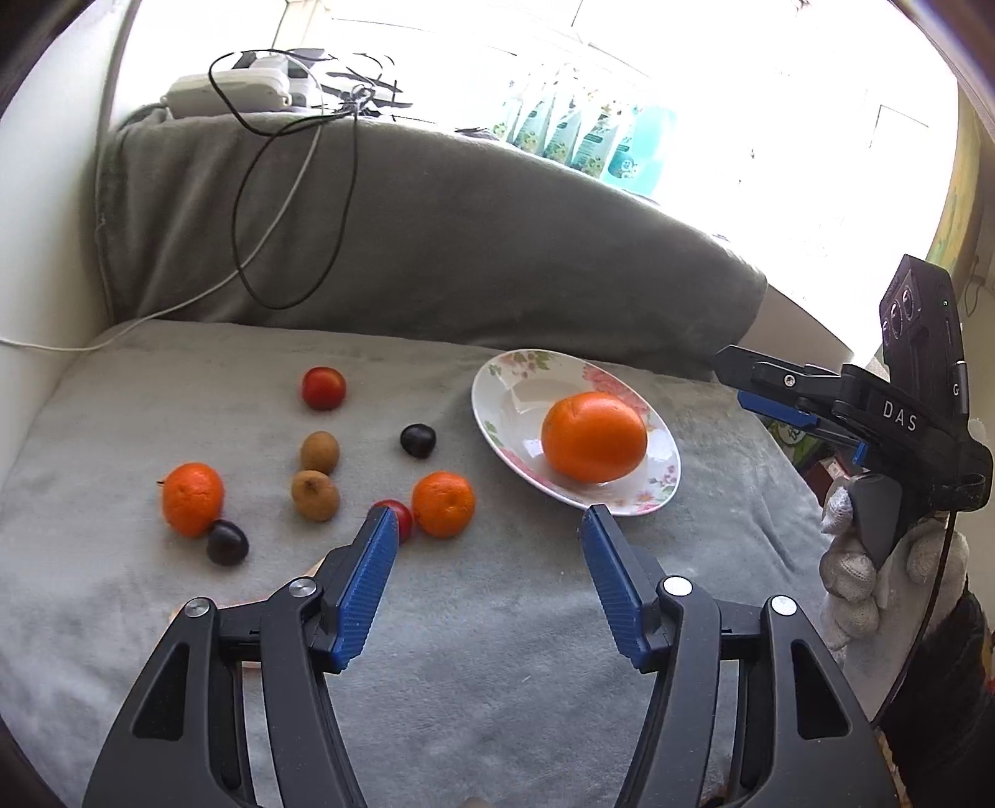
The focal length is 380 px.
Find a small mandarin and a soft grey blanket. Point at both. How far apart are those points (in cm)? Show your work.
Small mandarin: at (443, 504), depth ~ 20.1 cm
Soft grey blanket: at (498, 622), depth ~ 18.1 cm
Difference in the image plane ~ 6.8 cm
Depth difference = 20.1 - 18.1 = 2.0 cm
Total distance = sqrt(difference in the image plane**2 + depth difference**2) = sqrt(6.8**2 + 2.0**2) = 7.1 cm
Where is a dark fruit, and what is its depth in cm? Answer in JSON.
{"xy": [227, 542], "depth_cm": 15.2}
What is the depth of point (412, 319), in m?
0.37
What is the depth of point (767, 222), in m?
1.21
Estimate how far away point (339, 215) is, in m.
0.28
